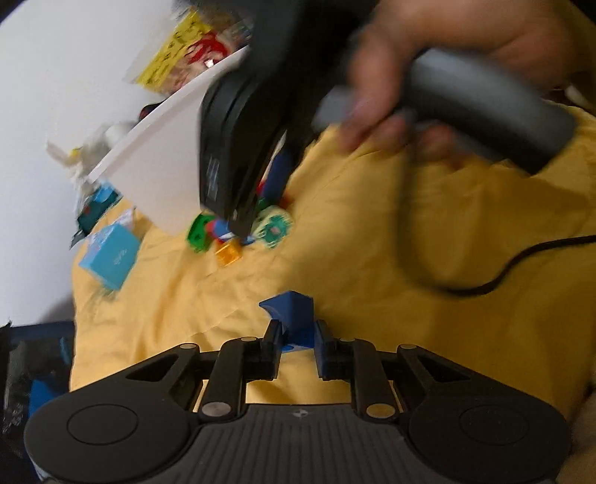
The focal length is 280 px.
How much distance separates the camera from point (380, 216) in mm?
197

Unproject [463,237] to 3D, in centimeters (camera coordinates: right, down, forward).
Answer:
(10.4, -1.7, 15.1)

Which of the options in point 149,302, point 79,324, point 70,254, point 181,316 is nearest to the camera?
point 181,316

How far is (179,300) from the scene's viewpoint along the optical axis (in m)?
0.245

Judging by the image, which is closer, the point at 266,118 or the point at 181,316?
the point at 266,118

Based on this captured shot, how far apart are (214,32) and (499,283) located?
0.769 m

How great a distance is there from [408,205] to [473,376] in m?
0.148

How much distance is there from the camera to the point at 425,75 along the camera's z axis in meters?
0.080

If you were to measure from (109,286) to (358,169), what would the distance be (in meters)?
0.368

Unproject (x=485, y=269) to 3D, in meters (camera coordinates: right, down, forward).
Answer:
(0.108, 0.002, 0.133)

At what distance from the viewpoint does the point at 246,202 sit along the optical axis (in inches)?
5.96

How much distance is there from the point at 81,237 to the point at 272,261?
0.606 m

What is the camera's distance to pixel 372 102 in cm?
9.1

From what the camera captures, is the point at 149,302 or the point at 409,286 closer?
the point at 409,286

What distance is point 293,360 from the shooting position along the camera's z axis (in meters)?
0.162

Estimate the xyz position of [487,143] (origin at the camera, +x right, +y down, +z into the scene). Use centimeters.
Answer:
(7.7, -4.9, 8.5)

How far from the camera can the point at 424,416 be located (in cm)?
5.4

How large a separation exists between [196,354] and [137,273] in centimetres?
29.2

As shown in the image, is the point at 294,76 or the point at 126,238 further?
the point at 126,238

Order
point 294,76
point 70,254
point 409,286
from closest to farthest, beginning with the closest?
point 294,76, point 409,286, point 70,254

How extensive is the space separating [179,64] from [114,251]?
52.1 cm

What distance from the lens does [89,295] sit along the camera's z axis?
0.363 m

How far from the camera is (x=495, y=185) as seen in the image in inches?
6.11
